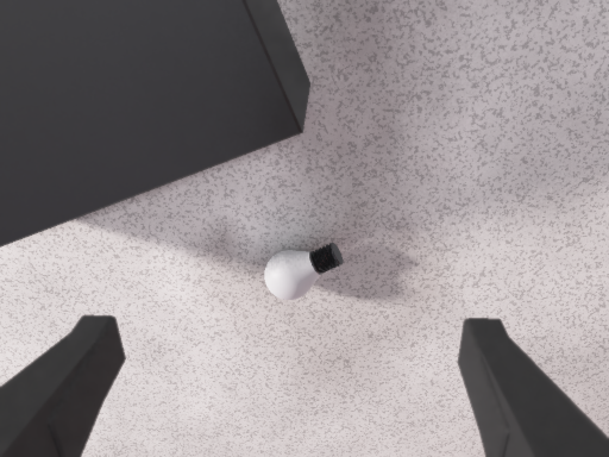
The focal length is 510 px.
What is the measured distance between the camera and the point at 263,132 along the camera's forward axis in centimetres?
16.0

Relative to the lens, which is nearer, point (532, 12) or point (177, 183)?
point (532, 12)

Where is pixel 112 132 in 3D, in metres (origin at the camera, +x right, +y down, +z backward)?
(-0.061, -0.031, -0.163)

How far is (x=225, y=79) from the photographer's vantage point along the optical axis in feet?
0.500

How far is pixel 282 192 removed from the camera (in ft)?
0.778

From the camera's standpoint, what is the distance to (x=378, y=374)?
0.967 feet

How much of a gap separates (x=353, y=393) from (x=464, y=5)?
216 millimetres

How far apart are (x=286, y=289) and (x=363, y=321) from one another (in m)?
0.060

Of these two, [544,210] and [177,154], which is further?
[544,210]

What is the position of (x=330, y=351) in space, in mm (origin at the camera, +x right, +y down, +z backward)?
(14, 69, -288)

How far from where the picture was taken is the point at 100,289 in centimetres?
27.3

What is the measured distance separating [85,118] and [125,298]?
138mm

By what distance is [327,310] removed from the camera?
272 millimetres

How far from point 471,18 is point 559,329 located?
169 mm

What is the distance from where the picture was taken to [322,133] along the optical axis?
0.221 metres

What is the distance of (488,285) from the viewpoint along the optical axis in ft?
0.847

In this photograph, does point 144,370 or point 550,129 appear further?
point 144,370
